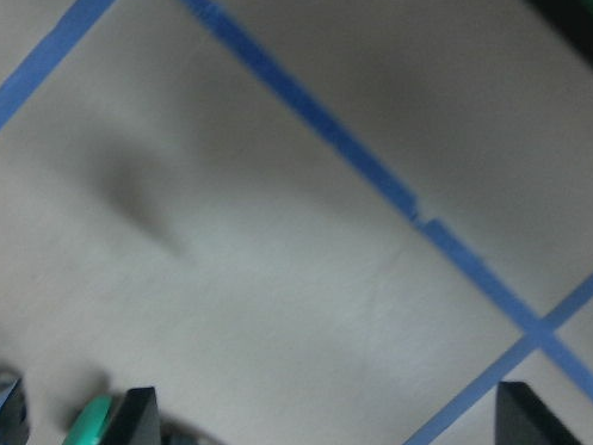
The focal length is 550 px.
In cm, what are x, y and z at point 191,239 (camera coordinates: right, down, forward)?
(-4.5, 0.7, 23.4)

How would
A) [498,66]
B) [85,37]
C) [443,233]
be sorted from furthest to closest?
[443,233]
[498,66]
[85,37]

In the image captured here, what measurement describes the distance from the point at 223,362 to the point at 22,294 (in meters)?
0.092

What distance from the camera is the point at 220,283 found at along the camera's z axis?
24.1 centimetres

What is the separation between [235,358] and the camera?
25.2 centimetres

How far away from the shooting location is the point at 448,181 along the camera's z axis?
241 millimetres

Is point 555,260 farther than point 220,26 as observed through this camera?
Yes

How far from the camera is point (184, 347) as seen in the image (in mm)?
247

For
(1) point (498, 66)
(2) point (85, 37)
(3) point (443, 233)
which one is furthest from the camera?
(3) point (443, 233)

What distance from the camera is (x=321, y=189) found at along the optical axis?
23.5cm

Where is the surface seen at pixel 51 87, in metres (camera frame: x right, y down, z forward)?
(-0.095, -0.053, 0.211)

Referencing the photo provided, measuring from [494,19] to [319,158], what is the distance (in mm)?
89

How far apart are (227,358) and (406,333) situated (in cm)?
8.3

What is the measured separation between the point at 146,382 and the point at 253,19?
0.537 feet

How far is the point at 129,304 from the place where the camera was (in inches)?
9.41

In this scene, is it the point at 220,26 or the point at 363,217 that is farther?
the point at 363,217

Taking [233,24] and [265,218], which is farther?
[265,218]

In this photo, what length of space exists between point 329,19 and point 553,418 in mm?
158

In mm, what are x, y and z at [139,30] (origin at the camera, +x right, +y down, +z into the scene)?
(-61, -74, 209)

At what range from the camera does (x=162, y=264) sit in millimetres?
236

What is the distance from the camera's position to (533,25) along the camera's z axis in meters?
0.223

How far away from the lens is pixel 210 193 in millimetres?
230

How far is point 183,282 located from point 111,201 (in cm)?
4.6
